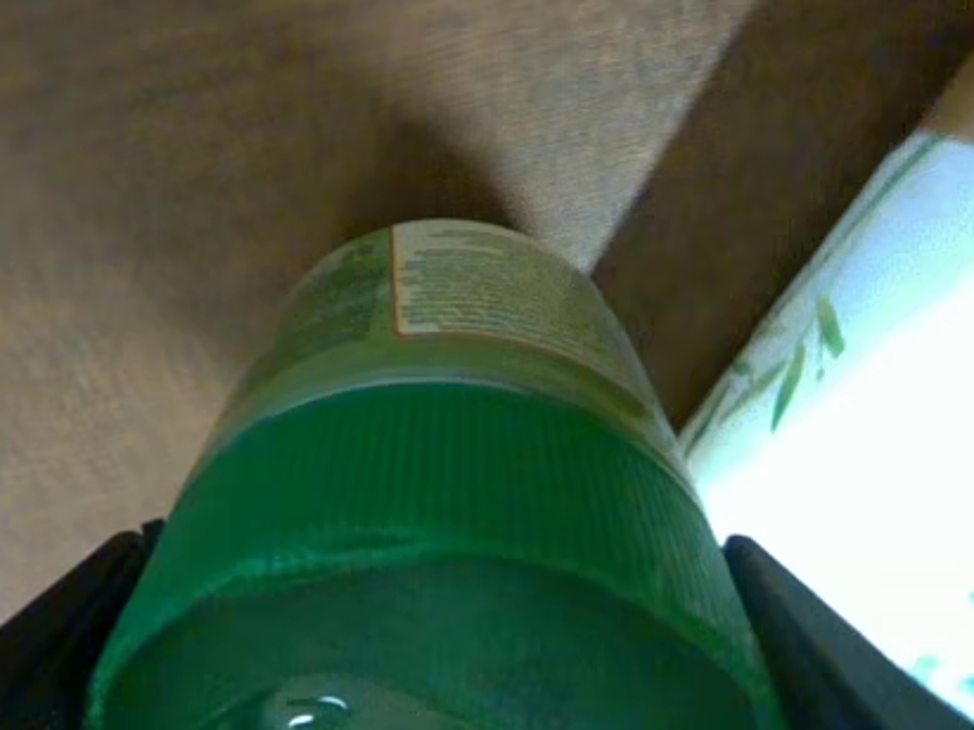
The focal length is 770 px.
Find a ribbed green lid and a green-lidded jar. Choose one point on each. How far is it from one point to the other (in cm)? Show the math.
Ribbed green lid: pixel (408, 477), depth ≈ 7.3 cm
Green-lidded jar: pixel (439, 565), depth ≈ 6.6 cm
Difference in the image plane ≈ 0.7 cm
Depth difference = 7.3 - 6.6 = 0.7 cm
Distance = √(difference in the image plane² + depth difference²) = √(0.7² + 0.7²) = 1.0 cm
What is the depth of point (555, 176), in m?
0.149
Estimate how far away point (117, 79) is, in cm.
13.9
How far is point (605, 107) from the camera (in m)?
0.145
